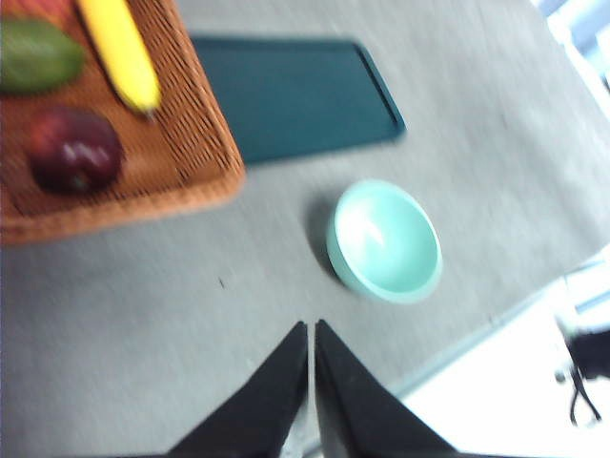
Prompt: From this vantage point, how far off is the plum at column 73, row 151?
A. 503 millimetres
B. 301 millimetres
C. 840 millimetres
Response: B

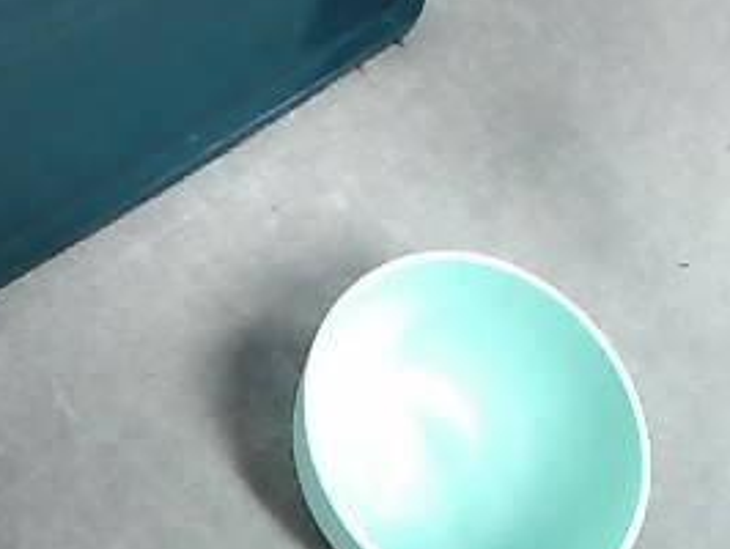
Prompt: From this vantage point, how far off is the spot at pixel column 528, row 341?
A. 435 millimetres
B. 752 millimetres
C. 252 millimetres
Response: A

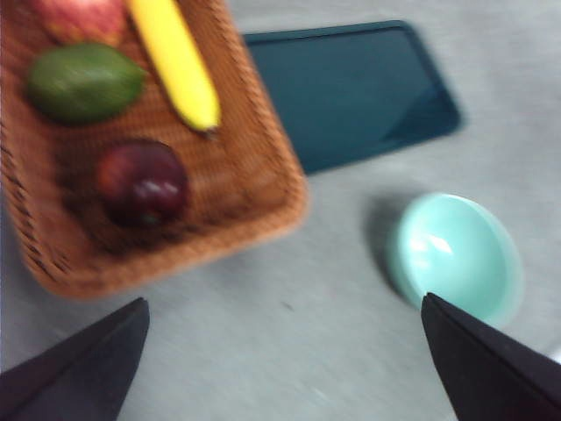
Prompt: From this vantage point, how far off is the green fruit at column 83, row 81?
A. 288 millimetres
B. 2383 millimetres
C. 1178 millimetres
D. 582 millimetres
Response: A

